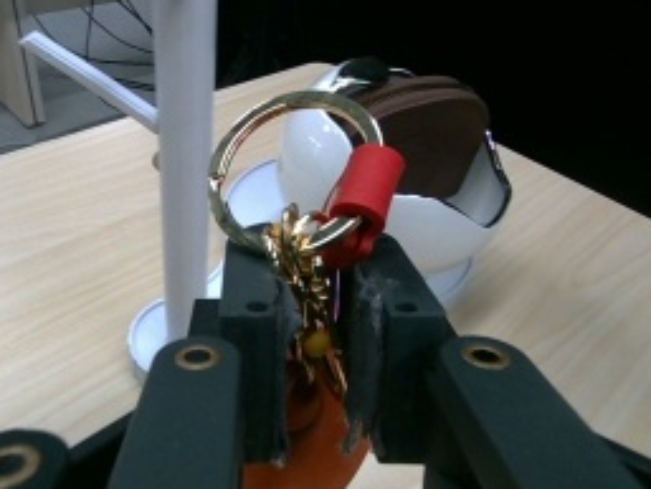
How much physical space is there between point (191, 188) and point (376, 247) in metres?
0.118

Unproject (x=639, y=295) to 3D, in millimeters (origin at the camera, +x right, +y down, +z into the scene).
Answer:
(203, 33, 382)

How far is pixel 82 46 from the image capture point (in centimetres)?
206.7

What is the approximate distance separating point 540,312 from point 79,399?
0.886ft

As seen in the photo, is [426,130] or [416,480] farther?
[426,130]

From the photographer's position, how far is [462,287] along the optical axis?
0.350 meters

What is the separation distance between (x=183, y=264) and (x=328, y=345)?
0.494ft

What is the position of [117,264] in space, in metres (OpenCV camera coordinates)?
(-0.127, 0.013, 0.325)

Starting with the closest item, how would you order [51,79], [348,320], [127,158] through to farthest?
[348,320] < [127,158] < [51,79]

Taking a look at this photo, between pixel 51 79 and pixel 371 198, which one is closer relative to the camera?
pixel 371 198

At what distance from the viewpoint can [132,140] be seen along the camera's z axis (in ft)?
1.421

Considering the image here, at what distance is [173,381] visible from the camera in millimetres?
65

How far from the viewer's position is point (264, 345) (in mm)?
78

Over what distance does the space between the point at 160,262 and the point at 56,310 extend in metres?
0.068

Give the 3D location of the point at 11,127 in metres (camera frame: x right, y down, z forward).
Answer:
(-0.989, -0.367, 1.622)

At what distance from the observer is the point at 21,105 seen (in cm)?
162.4

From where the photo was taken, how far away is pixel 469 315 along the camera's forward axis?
0.343 m

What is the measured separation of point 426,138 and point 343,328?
0.751 ft

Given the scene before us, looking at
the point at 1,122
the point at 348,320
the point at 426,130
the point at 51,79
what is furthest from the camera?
the point at 51,79

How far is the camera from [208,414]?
0.060 m

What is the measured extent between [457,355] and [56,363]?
0.817 feet

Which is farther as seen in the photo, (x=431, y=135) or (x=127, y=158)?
(x=127, y=158)

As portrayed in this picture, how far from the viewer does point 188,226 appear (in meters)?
0.218
